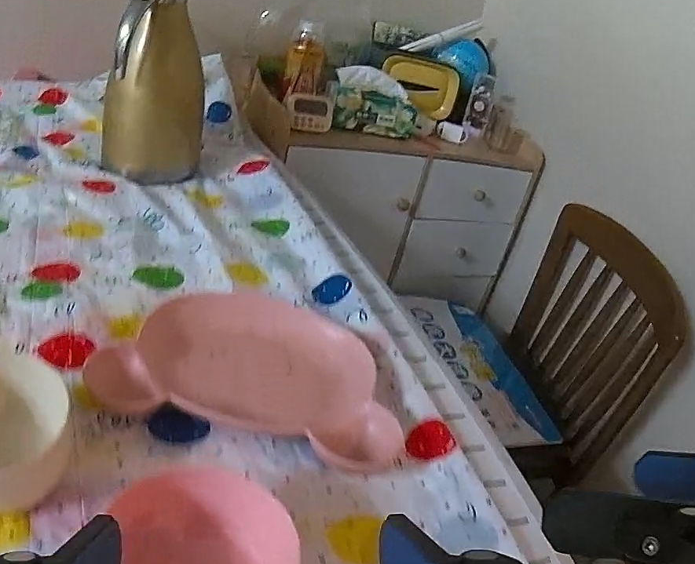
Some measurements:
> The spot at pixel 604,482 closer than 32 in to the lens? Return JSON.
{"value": false}
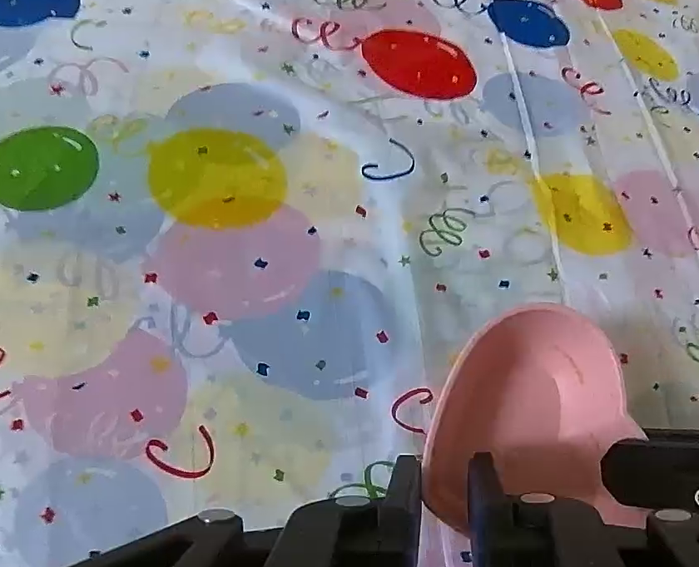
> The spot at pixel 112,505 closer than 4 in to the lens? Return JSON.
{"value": false}
